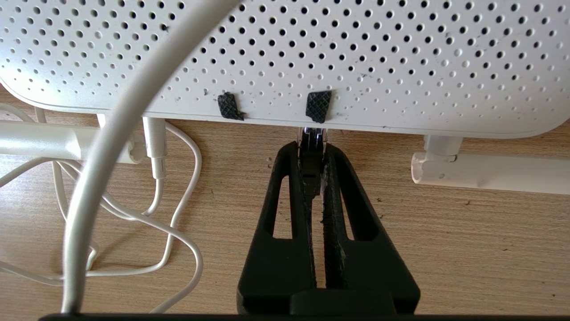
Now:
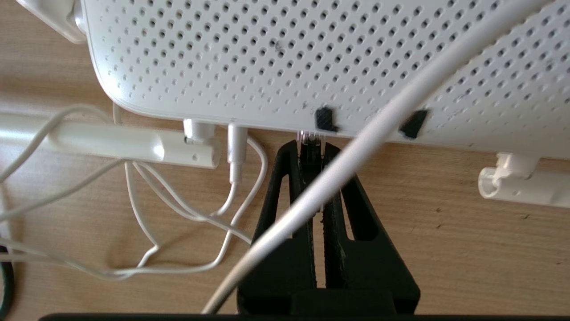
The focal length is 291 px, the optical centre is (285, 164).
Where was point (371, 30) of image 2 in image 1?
[262, 8]
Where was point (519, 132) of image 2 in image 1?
[429, 111]
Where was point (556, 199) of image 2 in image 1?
[484, 181]
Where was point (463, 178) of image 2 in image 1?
[400, 165]
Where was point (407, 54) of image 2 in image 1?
[302, 33]
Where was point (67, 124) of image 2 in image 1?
out of view
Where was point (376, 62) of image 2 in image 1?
[271, 43]
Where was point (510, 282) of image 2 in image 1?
[461, 271]
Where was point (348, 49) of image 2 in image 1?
[241, 30]
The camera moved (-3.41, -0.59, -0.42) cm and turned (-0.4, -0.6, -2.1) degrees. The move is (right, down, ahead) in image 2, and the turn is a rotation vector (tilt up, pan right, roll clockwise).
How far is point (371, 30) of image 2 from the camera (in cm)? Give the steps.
In image 1: (262, 8)
Lens distortion: small
Corrected for the turn = (262, 8) rotated by (0.4, 0.6, 2.1) degrees = (271, 5)
Shift in x = 271 − 371 = -100 px
Pixels from centre = 271 − 285 = -14 px
Depth = (focal length × move right − pixels from centre × move ahead) ÷ shift = (291 × (-3.41) − (-14) × (-0.42)) ÷ (-100) = (-992.31 − 5.88) ÷ (-100) = -998.19 ÷ (-100) = 10.0 cm
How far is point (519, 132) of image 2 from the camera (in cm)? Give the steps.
In image 1: (429, 111)
Lens distortion: small
Corrected for the turn = (429, 111) rotated by (0.4, 0.6, 2.1) degrees = (435, 114)
Shift in x = 435 − 519 = -84 px
Pixels from centre = 435 − 285 = 150 px
Depth = (focal length × move right − pixels from centre × move ahead) ÷ shift = (291 × (-3.41) − 150 × (-0.42)) ÷ (-84) = (-992.31 − (-63)) ÷ (-84) = -929.31 ÷ (-84) = 11.1 cm
